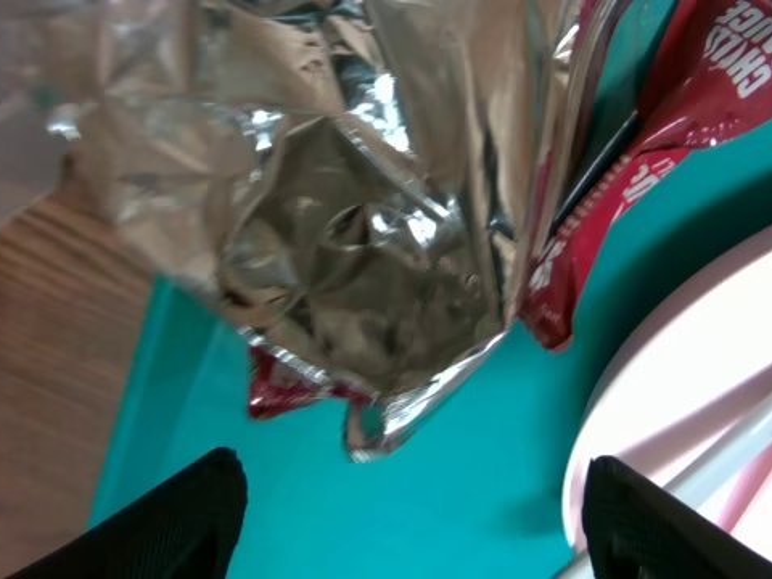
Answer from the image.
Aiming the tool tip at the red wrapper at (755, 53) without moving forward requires 6.1 cm to the right and 7.0 cm up.
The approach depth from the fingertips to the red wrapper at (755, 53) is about 3.1 cm.
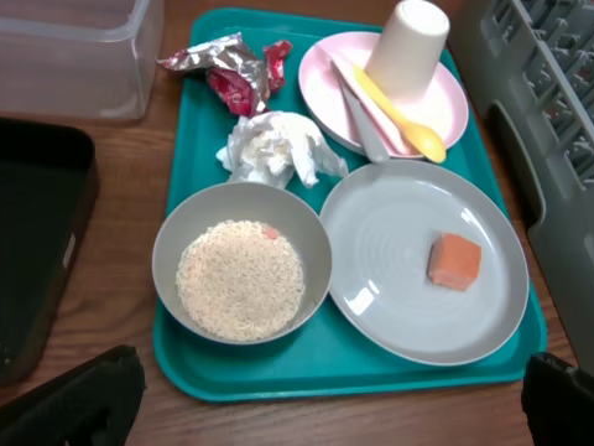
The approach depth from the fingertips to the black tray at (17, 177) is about 22.5 cm.
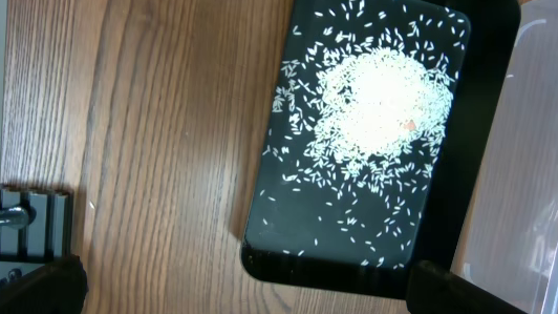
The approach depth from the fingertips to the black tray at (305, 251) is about 17.3 cm.
